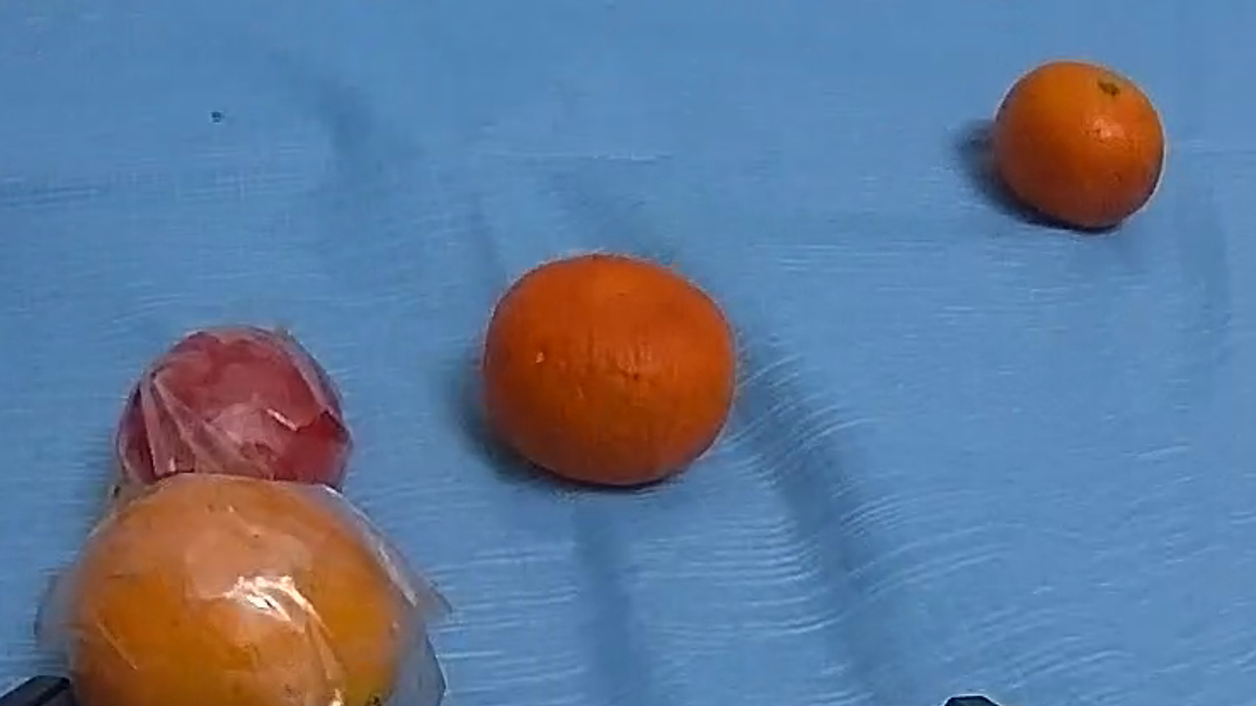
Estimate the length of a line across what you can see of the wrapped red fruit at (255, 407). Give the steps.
Real size ≈ 2.9 cm
Endpoints: (123, 411), (339, 406)
Apparent size = √((339 − 123)² + (411 − 406)²) = 216 px
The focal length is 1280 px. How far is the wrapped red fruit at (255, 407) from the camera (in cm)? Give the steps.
Depth = focal length × real size ÷ apparent size = 1280 × 2.9 ÷ 216 = 17.2 cm
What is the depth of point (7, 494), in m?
0.17
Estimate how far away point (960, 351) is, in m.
0.21
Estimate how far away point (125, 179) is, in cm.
23.2
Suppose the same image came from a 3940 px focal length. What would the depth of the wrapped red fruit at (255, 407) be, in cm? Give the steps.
Depth = focal length × real size ÷ apparent size = 3940 × 2.9 ÷ 216 = 52.9 cm
